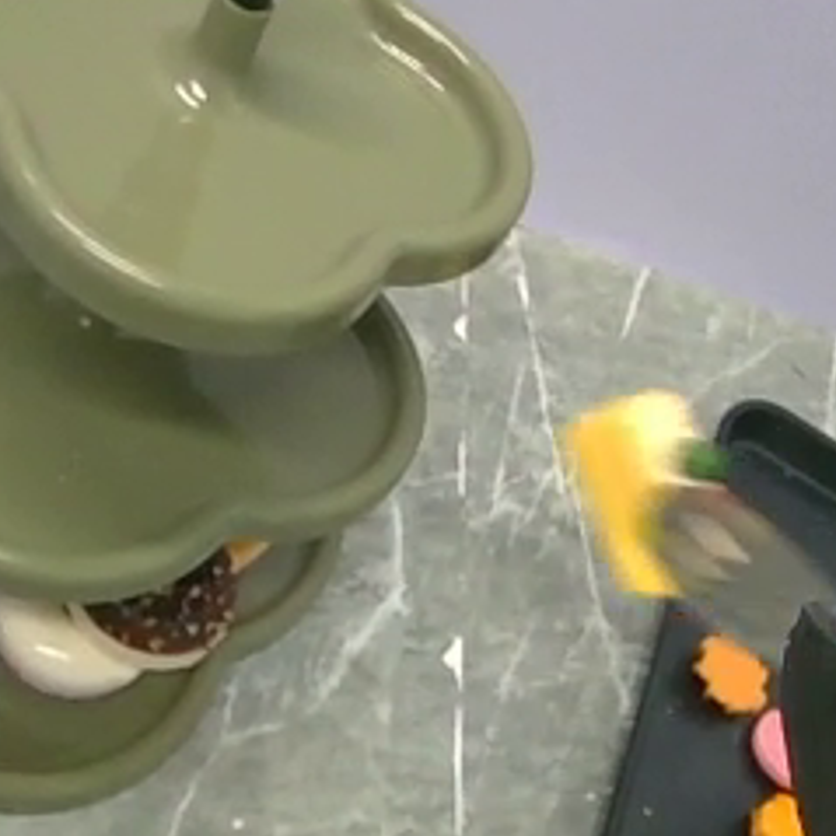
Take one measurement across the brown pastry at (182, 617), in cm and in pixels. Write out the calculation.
Physical size ≈ 5.2 cm
Endpoints: (113, 646), (236, 595)
Apparent size = √((236 - 113)² + (646 - 595)²) = 133 px
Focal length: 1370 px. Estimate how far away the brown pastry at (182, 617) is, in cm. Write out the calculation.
Depth = focal length × physical size / apparent size = 1370 × 5.2 / 133 = 53.6 cm
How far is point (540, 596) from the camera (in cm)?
68.7
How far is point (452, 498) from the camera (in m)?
0.694
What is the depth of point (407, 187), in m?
0.415
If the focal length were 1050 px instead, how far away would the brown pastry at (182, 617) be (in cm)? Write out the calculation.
Depth = focal length × physical size / apparent size = 1050 × 5.2 / 133 = 41.1 cm
